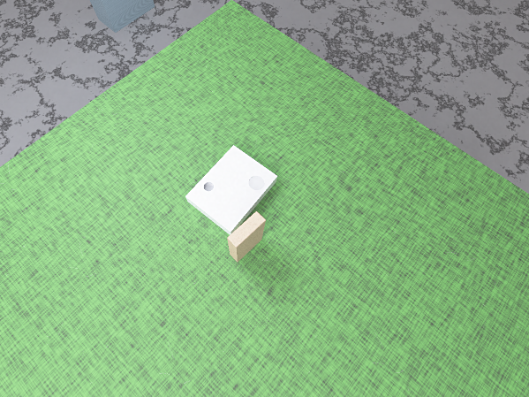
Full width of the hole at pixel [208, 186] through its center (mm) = 22
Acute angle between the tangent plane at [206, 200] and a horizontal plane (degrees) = 0
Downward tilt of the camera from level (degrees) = 68
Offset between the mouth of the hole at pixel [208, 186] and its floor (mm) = 17
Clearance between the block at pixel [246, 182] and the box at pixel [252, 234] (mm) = 26
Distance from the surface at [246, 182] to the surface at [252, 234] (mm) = 162
